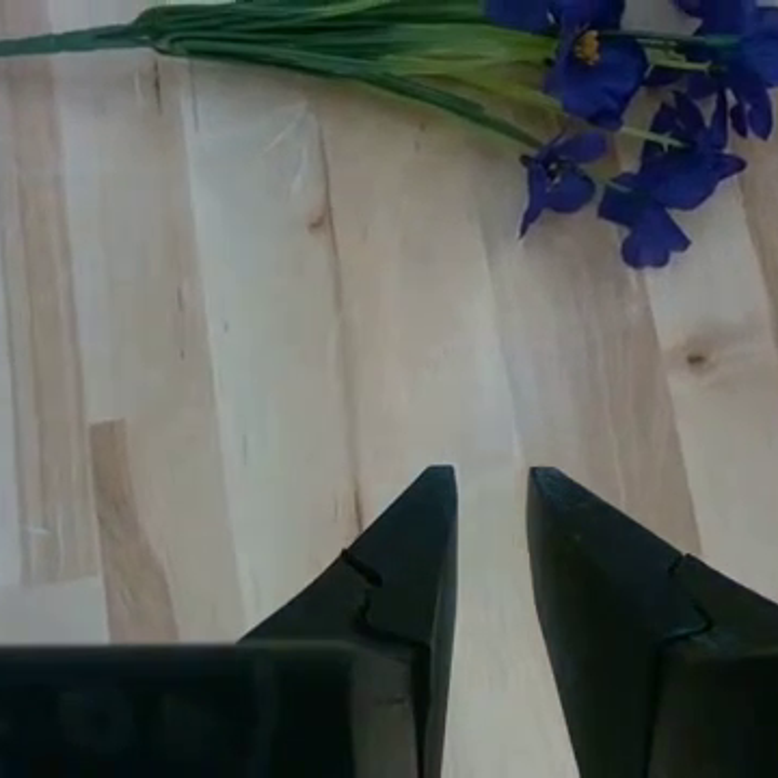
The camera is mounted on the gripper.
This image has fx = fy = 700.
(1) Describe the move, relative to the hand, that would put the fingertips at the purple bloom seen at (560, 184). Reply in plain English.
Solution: Should be 24 mm to the right, 39 mm up and 109 mm forward.
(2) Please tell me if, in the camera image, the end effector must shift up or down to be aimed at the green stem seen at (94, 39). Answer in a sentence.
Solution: Go up.
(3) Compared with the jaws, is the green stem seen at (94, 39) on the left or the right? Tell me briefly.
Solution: Hmm, left.
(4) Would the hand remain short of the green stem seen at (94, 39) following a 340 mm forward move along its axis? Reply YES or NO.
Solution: NO
